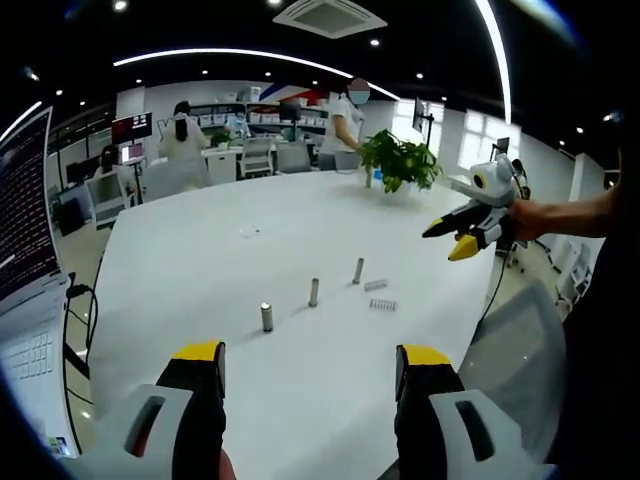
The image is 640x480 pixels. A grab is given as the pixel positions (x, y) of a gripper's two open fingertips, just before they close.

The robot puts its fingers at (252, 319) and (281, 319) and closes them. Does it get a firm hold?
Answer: Yes

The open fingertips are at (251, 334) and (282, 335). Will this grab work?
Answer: No

